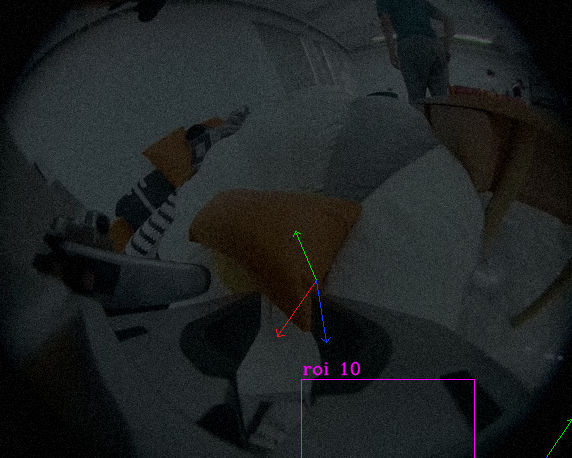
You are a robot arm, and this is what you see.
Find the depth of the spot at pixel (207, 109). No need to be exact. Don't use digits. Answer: ninety-three centimetres
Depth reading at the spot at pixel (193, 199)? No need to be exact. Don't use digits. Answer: forty-four centimetres
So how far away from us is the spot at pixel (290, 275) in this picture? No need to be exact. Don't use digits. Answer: thirteen centimetres
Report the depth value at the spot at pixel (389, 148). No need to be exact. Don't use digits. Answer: twenty-two centimetres
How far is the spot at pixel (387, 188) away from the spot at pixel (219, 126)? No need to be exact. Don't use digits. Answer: eighty-one centimetres
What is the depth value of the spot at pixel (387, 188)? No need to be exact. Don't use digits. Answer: twenty centimetres
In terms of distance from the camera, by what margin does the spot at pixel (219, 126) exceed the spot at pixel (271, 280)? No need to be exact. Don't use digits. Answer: forty-five centimetres
